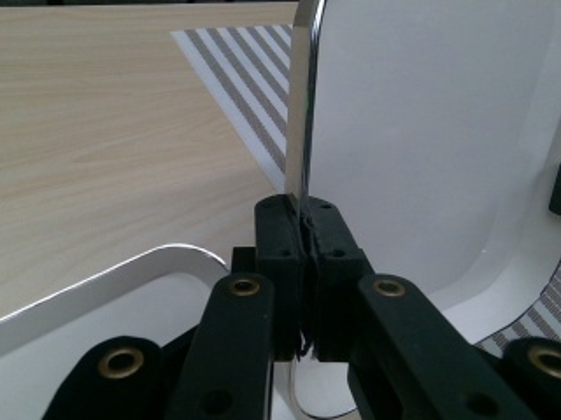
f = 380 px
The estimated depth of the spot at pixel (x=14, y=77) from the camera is twenty-five centimetres.
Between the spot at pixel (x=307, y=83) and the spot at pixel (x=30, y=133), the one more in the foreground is the spot at pixel (x=307, y=83).
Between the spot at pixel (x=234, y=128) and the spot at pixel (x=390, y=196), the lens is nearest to the spot at pixel (x=390, y=196).
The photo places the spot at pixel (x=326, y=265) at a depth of eight centimetres.
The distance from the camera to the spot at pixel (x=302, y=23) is nine centimetres.
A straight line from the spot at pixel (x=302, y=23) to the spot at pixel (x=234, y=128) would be twenty-one centimetres long.
